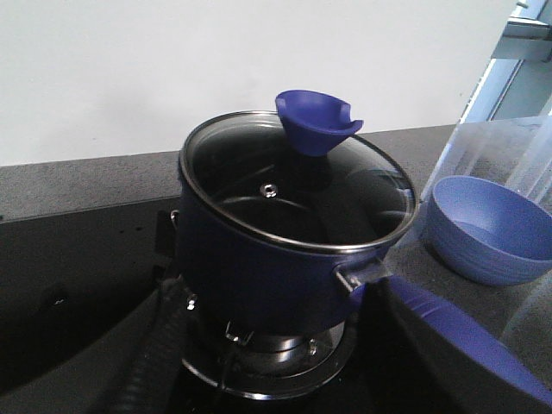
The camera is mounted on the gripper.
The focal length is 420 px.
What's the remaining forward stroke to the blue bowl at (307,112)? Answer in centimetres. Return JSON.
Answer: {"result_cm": 18.9}
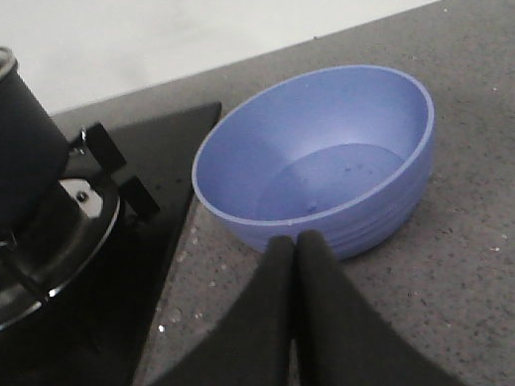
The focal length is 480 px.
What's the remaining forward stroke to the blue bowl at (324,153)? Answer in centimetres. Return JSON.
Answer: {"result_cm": 23.8}
